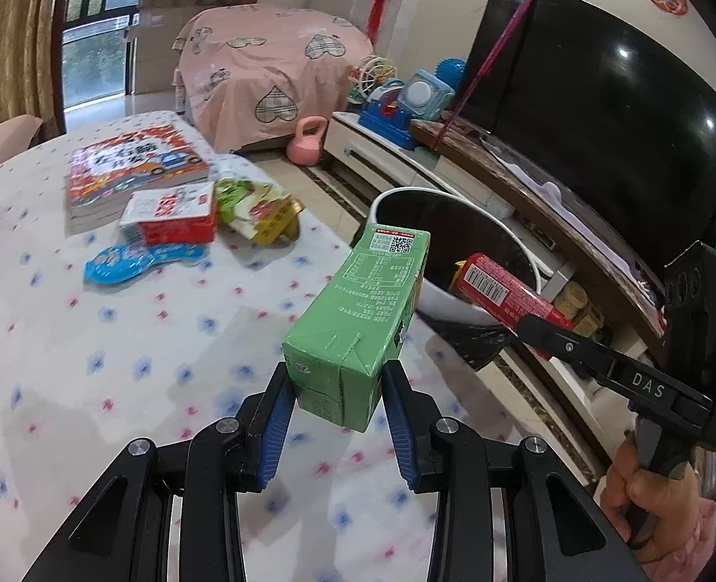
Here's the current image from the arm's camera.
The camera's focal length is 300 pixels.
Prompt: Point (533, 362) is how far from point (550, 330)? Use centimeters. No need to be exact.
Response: roughly 94 centimeters

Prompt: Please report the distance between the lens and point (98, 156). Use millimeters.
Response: roughly 245 millimeters

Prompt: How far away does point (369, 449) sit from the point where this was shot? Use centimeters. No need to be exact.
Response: roughly 17 centimeters

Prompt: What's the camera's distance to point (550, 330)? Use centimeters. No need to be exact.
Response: roughly 15 centimeters

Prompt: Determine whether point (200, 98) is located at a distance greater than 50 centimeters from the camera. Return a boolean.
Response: true

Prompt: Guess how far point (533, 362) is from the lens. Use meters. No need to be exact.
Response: roughly 0.92 meters

